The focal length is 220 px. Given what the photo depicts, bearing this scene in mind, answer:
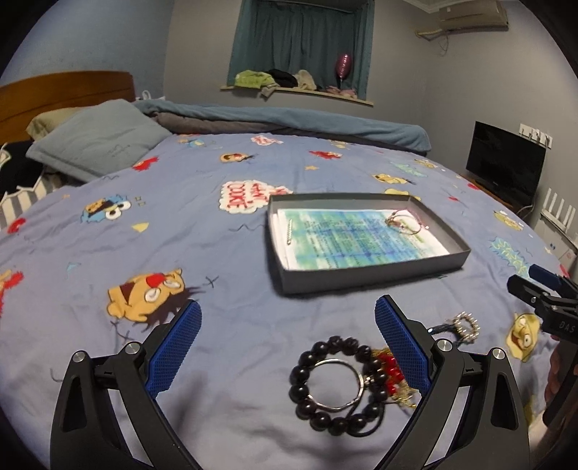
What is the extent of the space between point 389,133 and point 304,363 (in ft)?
4.375

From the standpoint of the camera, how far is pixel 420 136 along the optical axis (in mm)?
1103

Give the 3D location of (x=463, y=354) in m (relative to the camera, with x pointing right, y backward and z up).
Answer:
(0.064, -0.054, -0.042)

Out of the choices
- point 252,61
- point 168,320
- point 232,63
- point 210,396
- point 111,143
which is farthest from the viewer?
point 252,61

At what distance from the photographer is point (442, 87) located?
1530 mm

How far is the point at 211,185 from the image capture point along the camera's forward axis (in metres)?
0.464

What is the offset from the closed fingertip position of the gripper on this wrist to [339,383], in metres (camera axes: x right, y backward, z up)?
(0.041, -0.020, -0.082)

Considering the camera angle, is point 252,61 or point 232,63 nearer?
point 232,63

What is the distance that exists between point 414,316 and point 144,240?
0.371 m

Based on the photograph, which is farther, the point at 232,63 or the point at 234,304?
the point at 232,63

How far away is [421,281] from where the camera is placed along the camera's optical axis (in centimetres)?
25.4

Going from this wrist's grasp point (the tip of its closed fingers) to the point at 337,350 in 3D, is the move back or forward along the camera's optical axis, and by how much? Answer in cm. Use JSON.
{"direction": "forward", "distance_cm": 4.2}

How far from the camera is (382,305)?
101 millimetres

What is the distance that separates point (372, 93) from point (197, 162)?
223.8 centimetres

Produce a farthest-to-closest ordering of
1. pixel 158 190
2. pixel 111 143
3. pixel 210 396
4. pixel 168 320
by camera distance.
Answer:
pixel 111 143 > pixel 158 190 > pixel 168 320 > pixel 210 396

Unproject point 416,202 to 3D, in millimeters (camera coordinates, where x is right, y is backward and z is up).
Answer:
(257, -392, 73)

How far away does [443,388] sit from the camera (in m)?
0.043

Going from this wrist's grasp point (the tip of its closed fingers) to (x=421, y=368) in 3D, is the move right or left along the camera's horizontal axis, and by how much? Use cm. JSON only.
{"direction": "right", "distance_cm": 4.7}

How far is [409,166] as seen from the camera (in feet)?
2.682

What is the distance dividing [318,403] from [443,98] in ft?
8.834

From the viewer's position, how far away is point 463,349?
6.30 inches

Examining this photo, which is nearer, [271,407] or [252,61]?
[271,407]

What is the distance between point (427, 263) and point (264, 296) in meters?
0.207

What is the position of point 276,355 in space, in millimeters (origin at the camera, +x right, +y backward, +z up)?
(-10, -167, -96)

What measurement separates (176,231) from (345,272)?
0.247 meters

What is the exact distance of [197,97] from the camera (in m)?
1.823

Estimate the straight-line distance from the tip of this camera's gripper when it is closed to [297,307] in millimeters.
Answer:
96
